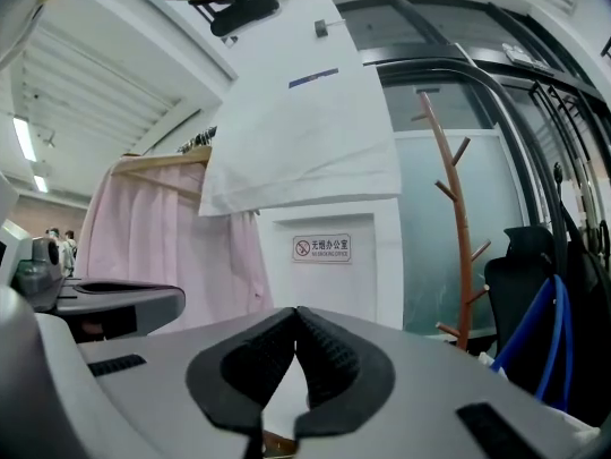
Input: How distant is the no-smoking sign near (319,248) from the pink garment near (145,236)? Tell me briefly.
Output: Estimated: 58.2 cm.
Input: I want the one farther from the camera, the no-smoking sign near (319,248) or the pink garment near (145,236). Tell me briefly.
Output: The farther one is the no-smoking sign.
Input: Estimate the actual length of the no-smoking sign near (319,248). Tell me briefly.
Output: I make the no-smoking sign near (319,248) about 25.3 cm.
